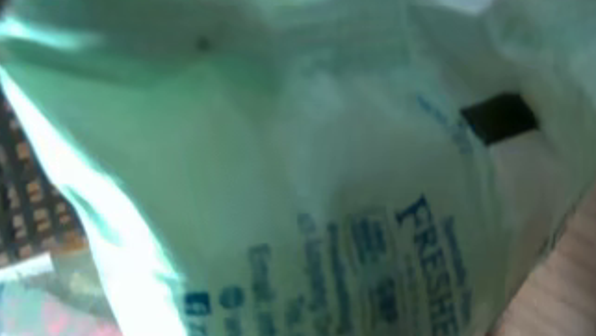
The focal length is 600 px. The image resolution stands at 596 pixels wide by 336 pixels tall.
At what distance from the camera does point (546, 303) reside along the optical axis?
129mm

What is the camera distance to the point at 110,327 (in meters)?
1.113

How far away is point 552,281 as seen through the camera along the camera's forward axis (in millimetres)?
126

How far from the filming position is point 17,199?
1.756 ft

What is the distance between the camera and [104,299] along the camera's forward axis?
42.87 inches

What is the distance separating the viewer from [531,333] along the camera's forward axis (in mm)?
135

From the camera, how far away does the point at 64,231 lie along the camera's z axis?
57.8cm
